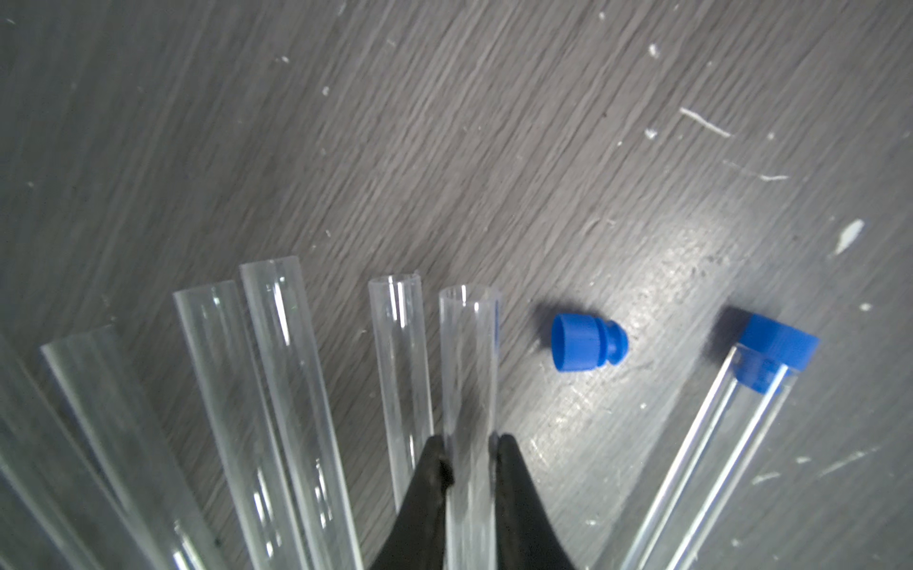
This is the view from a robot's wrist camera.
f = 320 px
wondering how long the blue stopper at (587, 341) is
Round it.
close to 2 cm
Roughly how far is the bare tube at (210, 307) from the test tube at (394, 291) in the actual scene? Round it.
My estimate is 6 cm.
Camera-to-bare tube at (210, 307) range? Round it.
Its depth is about 10 cm.
